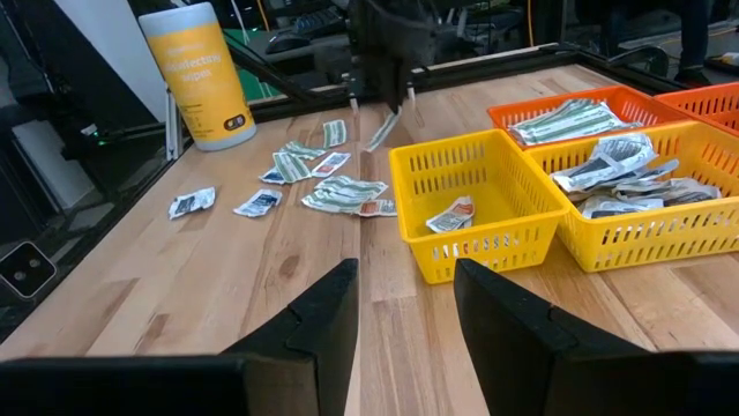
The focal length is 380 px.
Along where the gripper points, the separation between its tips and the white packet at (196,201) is 35.0 cm.
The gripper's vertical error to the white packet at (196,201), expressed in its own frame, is 10.1 cm down.
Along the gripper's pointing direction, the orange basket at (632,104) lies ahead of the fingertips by 30.9 cm.
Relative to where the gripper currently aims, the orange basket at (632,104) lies 25.8 cm to the right and 2.1 cm up.
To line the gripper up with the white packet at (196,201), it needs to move 23.5 cm to the left.
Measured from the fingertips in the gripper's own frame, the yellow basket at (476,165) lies 9.1 cm to the right, 3.7 cm down and 27.6 cm forward.
